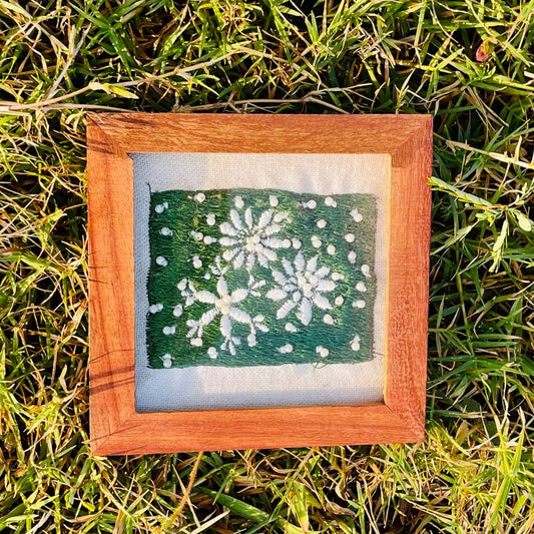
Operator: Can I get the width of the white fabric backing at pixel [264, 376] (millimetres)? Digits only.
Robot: 103
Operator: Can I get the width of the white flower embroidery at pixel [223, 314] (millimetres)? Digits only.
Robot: 37
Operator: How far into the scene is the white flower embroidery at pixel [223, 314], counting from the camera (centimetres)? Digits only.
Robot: 39.4
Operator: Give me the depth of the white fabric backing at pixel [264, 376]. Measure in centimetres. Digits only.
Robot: 39.7
